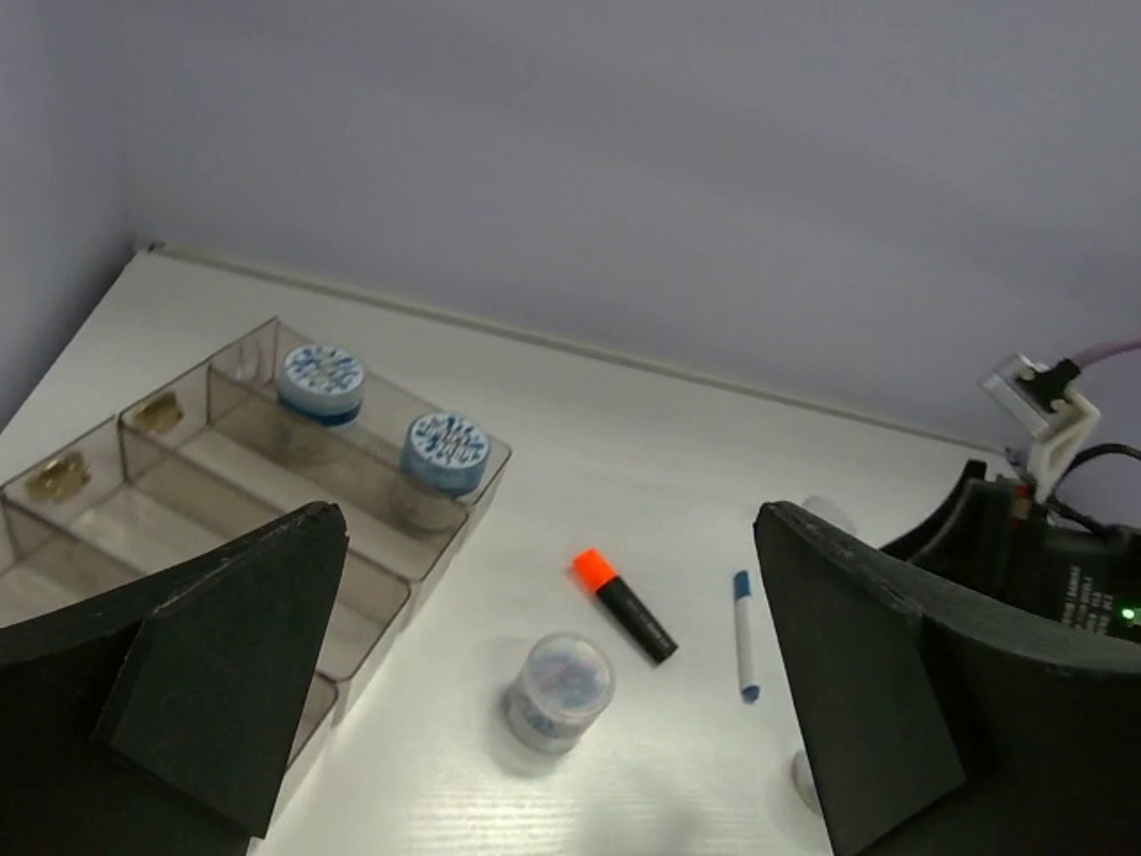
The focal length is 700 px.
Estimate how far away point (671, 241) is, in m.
0.760
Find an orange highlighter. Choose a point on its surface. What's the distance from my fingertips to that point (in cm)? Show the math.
Where the fingertips would meet: pixel (548, 514), depth ≈ 14.9 cm
Orange highlighter: pixel (596, 571), depth ≈ 55.8 cm
Forward = object depth - fingertip depth = 55.8 - 14.9 = 40.9 cm
Right of the fingertips ≈ 2.2 cm
Down from the fingertips ≈ 9.0 cm
Distance = √(forward² + right² + down²) = √(40.9² + 2.2² + 9.0²) = 41.9 cm
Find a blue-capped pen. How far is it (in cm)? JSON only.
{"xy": [742, 592], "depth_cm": 60.8}
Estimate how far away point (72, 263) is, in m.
0.578
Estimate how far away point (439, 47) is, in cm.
61.2
